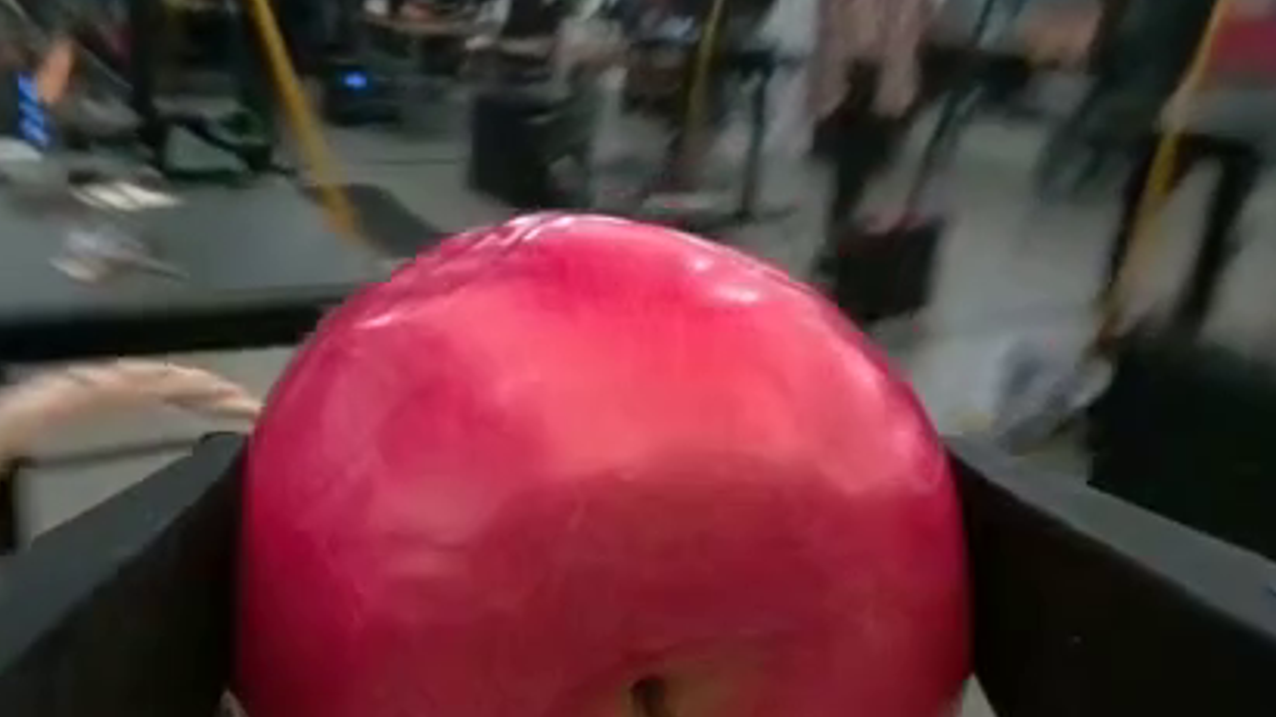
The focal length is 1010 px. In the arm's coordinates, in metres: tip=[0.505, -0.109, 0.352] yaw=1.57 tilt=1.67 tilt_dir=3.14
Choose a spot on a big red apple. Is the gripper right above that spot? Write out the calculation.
Big red apple: at (603, 526)
Going straight down, the gripper lands at: (605, 470)
Error right in the picture ~ -0.003 m
Error up in the picture ~ -0.029 m
Picture right, in the arm's axes = (cos(yaw), sin(yaw)) = (cos(1.57), sin(1.57)) = (0.001, 1.000)
Picture up, in the arm's axes = (-sin(yaw), cos(yaw)) = (-1.000, 0.001)
Move = error right * picture right + error up * picture up = -0.003 * (0.001, 1.000) + (-0.029) * (-1.000, 0.001) = (0.029, -0.003) m
New position = tip + move = (0.505, -0.109) + (0.029, -0.003) = (0.534, -0.112) m
Distance to move = sqrt(0.029**2 + (-0.003)**2) = 0.029 m
Lined up (within 0.02 m)? 0.029 >= 0.02, so no
